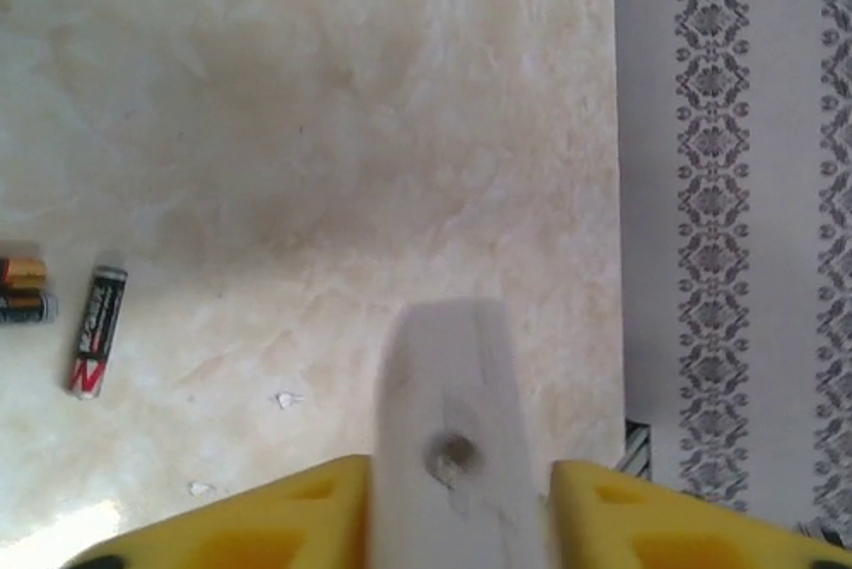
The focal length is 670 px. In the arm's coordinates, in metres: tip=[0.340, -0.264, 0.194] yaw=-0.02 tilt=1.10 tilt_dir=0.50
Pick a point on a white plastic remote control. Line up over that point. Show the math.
White plastic remote control: pixel (448, 410)
Spot straight below the gripper: left of the picture
Gap right in the picture ≈ -0.015 m (measured in the arm's xy plane; from this camera angle, the point appears right of the landing spot)
Gap up in the picture ≈ 0.016 m
Picture right, in the arm's axes = (cos(yaw), sin(yaw)) = (cos(-0.02), sin(-0.02)) = (1.000, -0.020)
Picture up, in the arm's axes = (-sin(yaw), cos(yaw)) = (0.020, 1.000)
Move = gap right × picture right + gap up × picture up = -0.015 × (1.000, -0.020) + 0.016 × (0.020, 1.000) = (-0.015, 0.016) m
New position = tip + move = (0.340, -0.264) + (-0.015, 0.016) = (0.325, -0.248) m
Length of the move = √((-0.015)² + 0.016²) = 0.022 m
Already lined up (within 0.02 m)? 0.022 ≥ 0.02, so no
